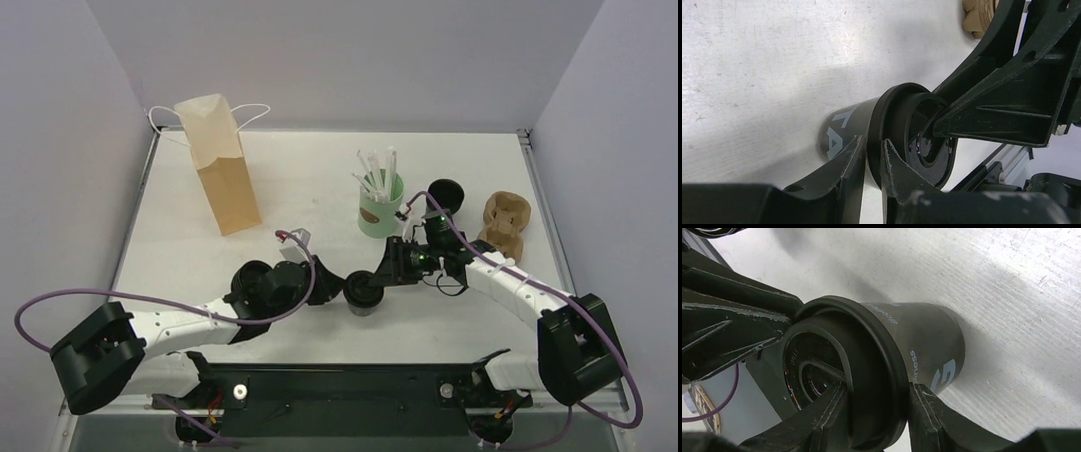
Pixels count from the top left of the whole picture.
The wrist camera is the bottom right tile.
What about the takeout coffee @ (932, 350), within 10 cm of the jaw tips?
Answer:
Yes
